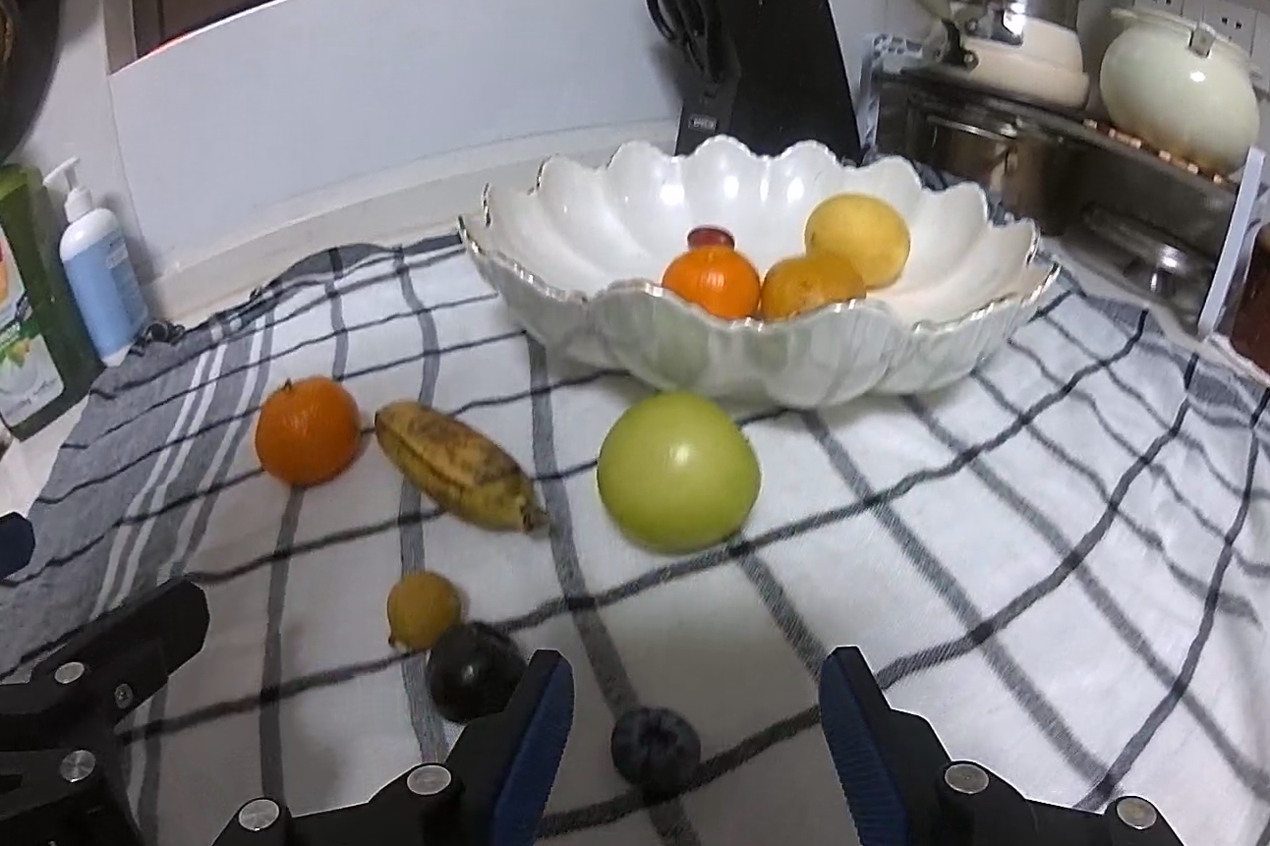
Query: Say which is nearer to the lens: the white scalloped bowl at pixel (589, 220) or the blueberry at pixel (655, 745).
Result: the blueberry
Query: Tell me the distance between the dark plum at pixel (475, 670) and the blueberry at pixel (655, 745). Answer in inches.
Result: ~1.9 inches
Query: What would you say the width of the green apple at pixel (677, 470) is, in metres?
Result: ~0.046 metres
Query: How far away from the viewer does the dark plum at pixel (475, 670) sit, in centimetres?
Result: ~13.8 centimetres
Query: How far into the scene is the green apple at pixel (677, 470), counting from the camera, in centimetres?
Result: ~16.7 centimetres
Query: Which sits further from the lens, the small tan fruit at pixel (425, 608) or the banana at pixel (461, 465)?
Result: the banana
